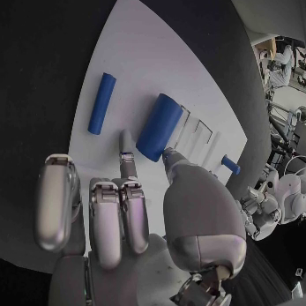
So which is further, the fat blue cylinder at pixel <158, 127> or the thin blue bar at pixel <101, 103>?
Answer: The fat blue cylinder
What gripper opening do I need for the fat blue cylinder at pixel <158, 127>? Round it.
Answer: 3 cm
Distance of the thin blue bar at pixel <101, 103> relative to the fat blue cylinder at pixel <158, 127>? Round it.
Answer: 6 cm
